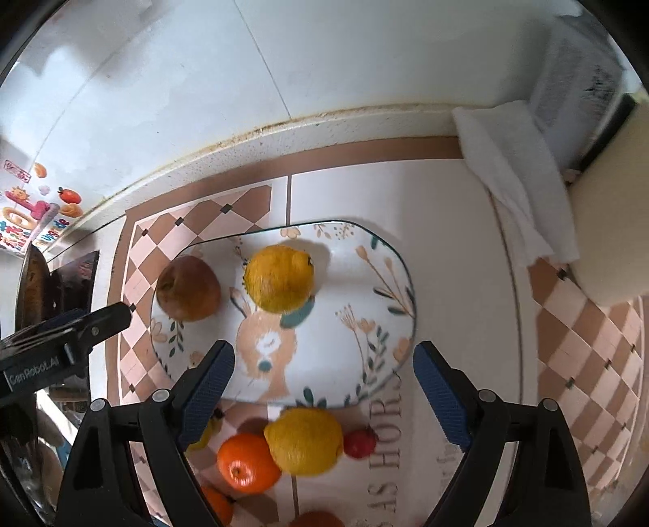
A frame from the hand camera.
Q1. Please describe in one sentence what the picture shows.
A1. A black two-fingered gripper is positioned above a decorated oval plate holding a lemon and a reddish-brown fruit, with further fruit lying beside the plate.

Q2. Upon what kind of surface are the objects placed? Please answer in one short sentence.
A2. The objects are placed on a light surface decorated with a brown and beige checkered pattern.

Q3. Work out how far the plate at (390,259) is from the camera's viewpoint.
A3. 20.2 centimetres

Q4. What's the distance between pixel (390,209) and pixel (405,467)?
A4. 25.4 centimetres

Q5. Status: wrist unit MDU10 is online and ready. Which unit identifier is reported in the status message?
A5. MDU10

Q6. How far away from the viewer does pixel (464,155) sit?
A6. 22.7 centimetres

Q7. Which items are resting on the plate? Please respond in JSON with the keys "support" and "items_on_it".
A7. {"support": "plate", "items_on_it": ["yellow lemon", "reddish-brown round fruit"]}

